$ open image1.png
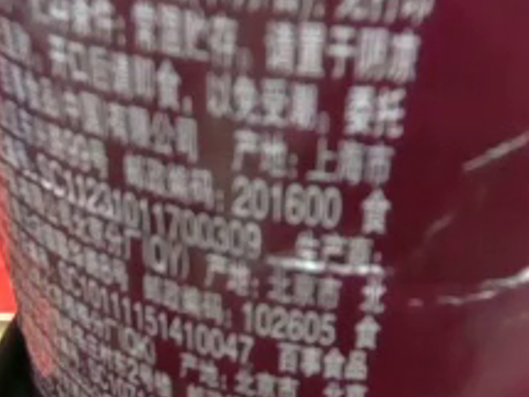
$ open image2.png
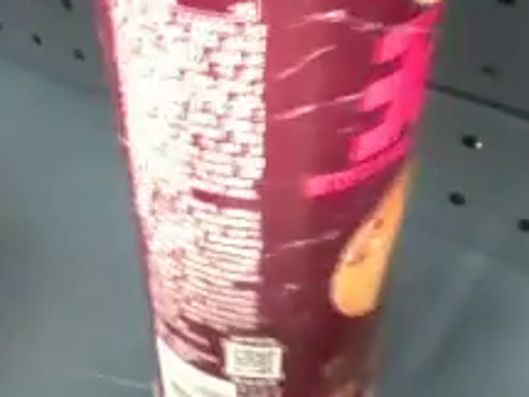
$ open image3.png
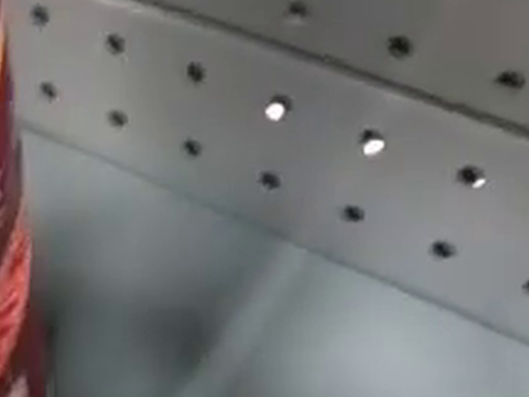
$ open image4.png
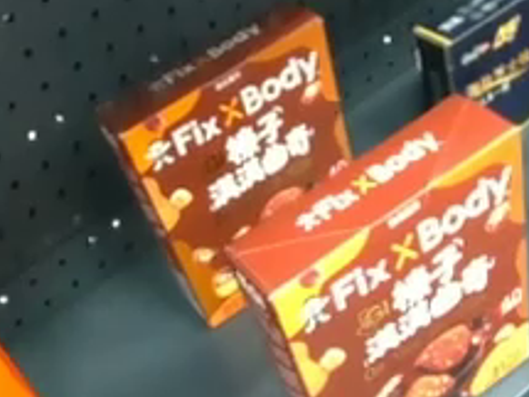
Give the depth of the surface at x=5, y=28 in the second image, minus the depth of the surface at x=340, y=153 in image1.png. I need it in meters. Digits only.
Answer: 0.319
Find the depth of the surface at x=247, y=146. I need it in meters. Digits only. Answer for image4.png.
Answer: 0.503
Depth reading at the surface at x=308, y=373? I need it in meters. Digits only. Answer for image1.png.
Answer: 0.054
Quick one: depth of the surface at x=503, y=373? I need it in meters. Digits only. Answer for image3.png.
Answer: 0.204
